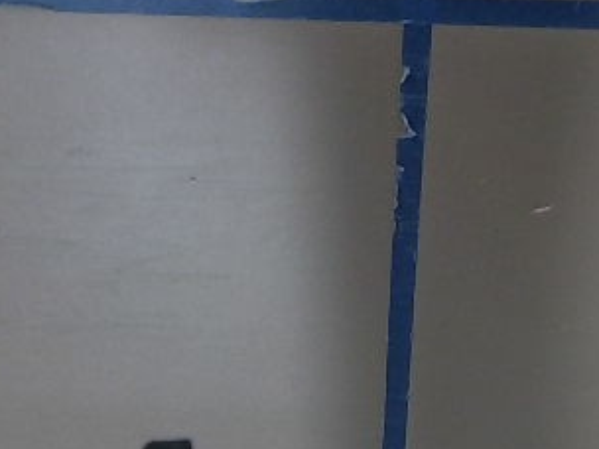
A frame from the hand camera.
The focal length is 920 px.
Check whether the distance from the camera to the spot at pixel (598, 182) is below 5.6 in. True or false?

False

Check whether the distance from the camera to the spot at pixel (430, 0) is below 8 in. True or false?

False

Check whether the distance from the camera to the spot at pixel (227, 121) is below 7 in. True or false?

False

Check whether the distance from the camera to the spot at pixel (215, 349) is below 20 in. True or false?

True

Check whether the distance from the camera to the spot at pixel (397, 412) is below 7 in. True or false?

False

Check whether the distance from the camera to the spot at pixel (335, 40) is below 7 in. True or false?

False

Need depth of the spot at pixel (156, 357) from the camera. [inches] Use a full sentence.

In camera coordinates, the spot at pixel (156, 357) has a depth of 14.6 in.

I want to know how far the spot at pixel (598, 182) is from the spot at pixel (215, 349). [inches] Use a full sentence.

The real-world distance between the spot at pixel (598, 182) and the spot at pixel (215, 349) is approximately 6.3 in.

